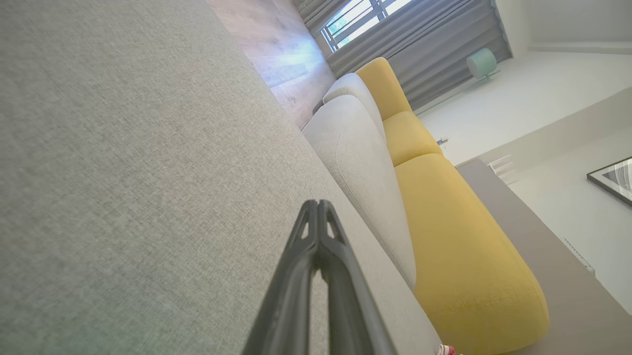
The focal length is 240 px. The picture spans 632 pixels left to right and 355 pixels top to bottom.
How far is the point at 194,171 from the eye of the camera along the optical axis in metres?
0.170

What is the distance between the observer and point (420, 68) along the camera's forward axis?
10.496ft

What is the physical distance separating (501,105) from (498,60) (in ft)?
4.600

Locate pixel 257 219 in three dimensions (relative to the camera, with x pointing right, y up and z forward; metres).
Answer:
(-0.048, -0.026, 0.201)

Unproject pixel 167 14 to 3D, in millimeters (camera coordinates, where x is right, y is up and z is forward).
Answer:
(-145, 171, 228)

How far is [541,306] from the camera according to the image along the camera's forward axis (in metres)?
0.694

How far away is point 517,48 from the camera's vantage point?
2835 millimetres

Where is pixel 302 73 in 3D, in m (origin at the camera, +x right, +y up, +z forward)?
(-0.110, 0.963, 2.008)

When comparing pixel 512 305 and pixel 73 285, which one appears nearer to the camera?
pixel 73 285

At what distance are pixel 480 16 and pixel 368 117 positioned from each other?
2.833m

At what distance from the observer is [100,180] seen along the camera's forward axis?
0.120 metres

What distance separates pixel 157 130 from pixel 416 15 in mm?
3730

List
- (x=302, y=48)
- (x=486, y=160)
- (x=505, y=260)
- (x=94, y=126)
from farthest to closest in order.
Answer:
(x=302, y=48), (x=486, y=160), (x=505, y=260), (x=94, y=126)

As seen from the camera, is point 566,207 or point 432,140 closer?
point 566,207

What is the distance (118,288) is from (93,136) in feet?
0.266

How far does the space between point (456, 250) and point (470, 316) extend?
9.09 inches

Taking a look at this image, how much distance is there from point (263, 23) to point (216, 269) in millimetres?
1982

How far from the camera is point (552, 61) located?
2.266 metres

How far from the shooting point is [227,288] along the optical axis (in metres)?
0.154

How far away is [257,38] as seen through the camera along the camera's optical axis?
147.6 cm

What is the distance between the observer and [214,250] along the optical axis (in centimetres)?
15.7

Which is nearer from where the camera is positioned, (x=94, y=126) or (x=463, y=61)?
(x=94, y=126)

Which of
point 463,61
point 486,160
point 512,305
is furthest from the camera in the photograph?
point 463,61
